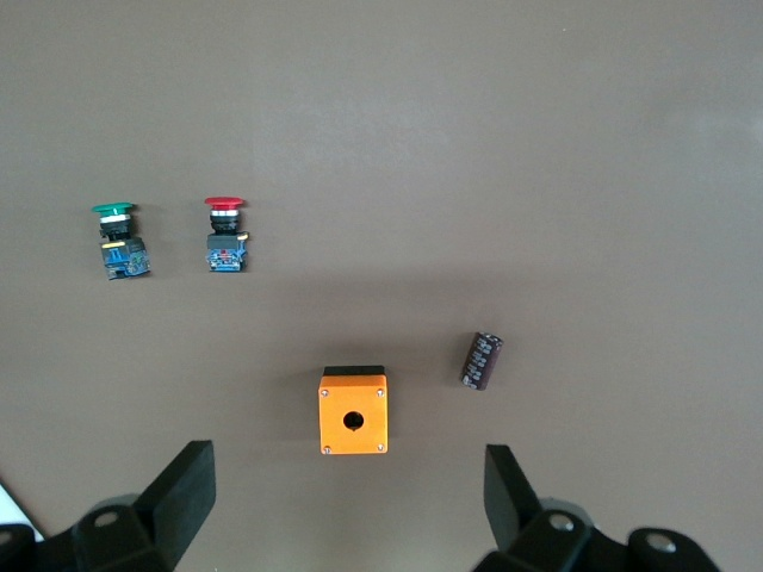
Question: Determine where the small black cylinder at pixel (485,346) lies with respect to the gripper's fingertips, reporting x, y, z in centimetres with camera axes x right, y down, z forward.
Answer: (12.6, 0.6, 36.0)

